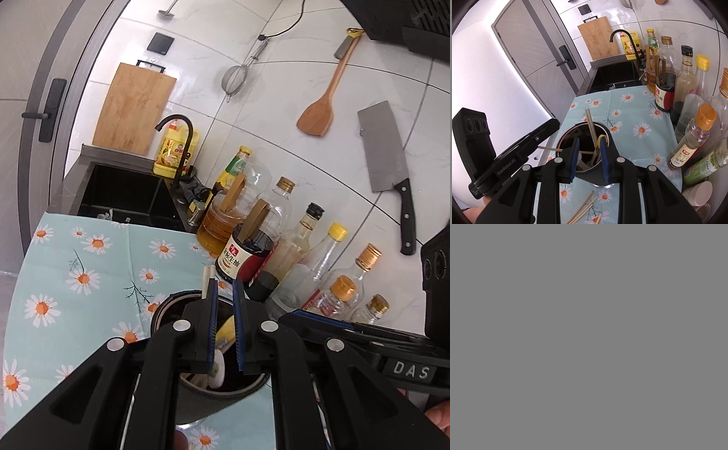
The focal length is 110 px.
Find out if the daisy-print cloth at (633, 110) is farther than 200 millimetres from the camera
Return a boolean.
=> true
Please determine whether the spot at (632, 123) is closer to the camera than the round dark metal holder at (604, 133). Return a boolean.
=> false
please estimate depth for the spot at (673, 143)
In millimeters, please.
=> approximately 234 millimetres
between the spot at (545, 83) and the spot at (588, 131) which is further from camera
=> the spot at (545, 83)
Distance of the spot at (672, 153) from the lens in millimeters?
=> approximately 182 millimetres
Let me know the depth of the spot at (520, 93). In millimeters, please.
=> approximately 1265 millimetres
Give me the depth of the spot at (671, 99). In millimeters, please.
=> approximately 265 millimetres
